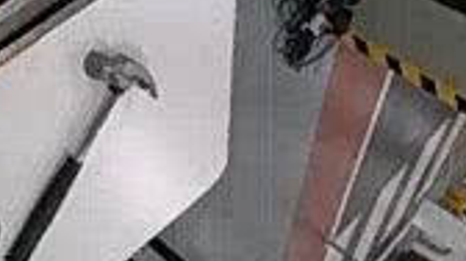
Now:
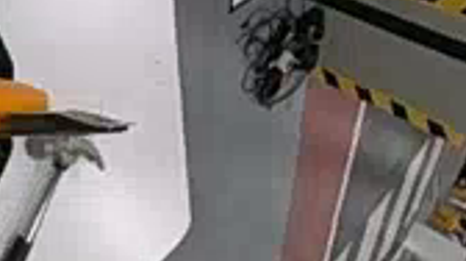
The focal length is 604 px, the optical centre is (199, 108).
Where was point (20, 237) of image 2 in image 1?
[71, 157]
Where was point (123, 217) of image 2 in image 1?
[166, 152]
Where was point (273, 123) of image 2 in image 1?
[300, 86]
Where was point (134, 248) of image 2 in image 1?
[172, 184]
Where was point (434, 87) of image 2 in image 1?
out of view
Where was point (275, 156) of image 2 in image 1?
[297, 119]
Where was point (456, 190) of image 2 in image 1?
out of view
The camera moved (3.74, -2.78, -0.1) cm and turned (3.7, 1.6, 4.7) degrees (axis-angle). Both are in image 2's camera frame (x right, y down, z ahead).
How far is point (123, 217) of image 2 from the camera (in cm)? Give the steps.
Match in image 1: (166, 152)
Lens distortion: small
Corrected for the turn = (166, 152) rotated by (-3.7, -1.6, -4.7) degrees = (154, 195)
Disparity in x = 154 - 123 = 31 px
Pixels from centre = 154 - 199 = -45 px
Depth = (focal length · move right - pixels from centre · move ahead) / disparity = (604 · 3.74 - (-45) · (-0.1)) / 31 = (2258.96 - 4.5) / 31 = 2254.46 / 31 = 72.7 cm
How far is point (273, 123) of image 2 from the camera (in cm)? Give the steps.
Match in image 1: (300, 86)
Lens distortion: small
Corrected for the turn = (300, 86) rotated by (-3.7, -1.6, -4.7) degrees = (282, 118)
Disparity in x = 282 - 273 = 9 px, too small to triangulate
Estimated depth ≈ 308.1 cm
